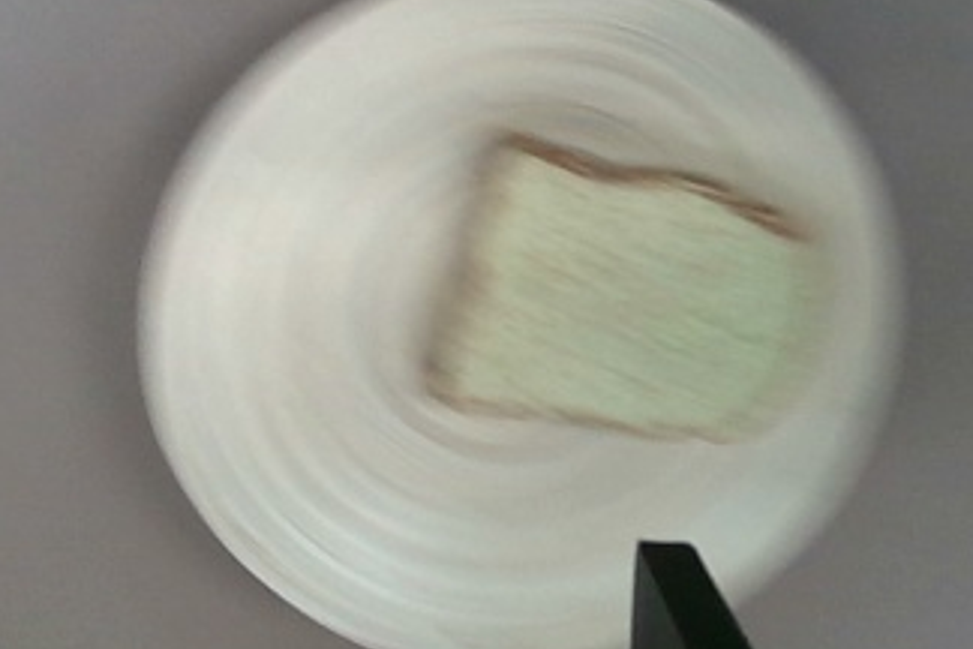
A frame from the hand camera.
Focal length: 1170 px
Input: Left or right of the claw is the toast?
[A] right
[B] left
Output: A
Input: If the end effector travels 70cm straight along where it's pointed, does it stop short of the toast?
[A] No
[B] Yes
Output: A
Input: how much distance between gripper fingers and the plate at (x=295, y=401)
[A] 51cm
[B] 20cm
[C] 32cm
Output: C
